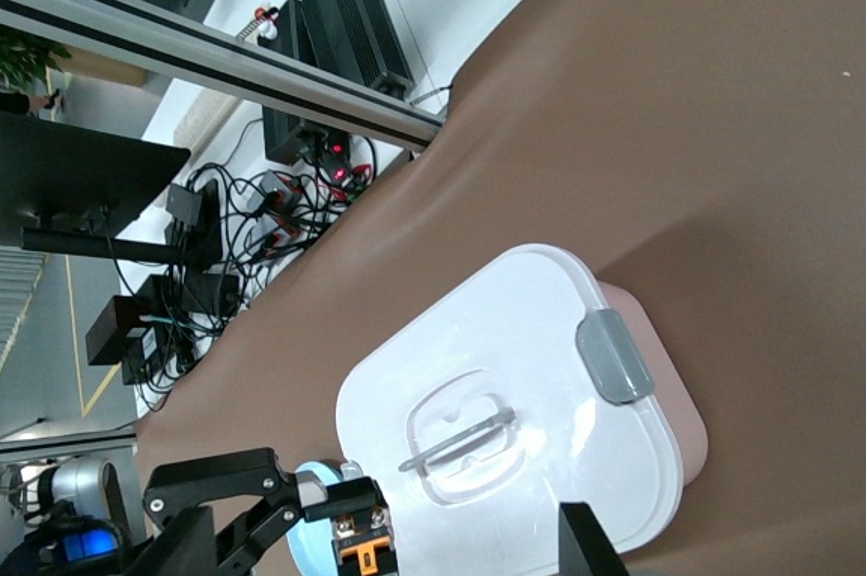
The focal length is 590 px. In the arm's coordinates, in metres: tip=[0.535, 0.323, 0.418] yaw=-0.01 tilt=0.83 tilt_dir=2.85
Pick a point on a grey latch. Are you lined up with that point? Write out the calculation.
Grey latch: at (613, 361)
Where the gripper would land if it went straight down: (792, 408)
Gap right in the image: about -0.065 m
Gap up in the image: about 0.039 m
Image right, in the arm's axes = (cos(yaw), sin(yaw)) = (cos(-0.01), sin(-0.01)) = (1.000, -0.010)
Image up, in the arm's axes = (-sin(yaw), cos(yaw)) = (0.010, 1.000)
Move = gap right * image right + gap up * image up = -0.065 * (1.000, -0.010) + 0.039 * (0.010, 1.000) = (-0.065, 0.040) m
Target = tip + move = (0.535, 0.323) + (-0.065, 0.040) = (0.470, 0.363) m
Distance to move = sqrt((-0.065)^2 + 0.040^2) = 0.076 m
Lined up (within 0.02 m)? 0.076 >= 0.02, so no
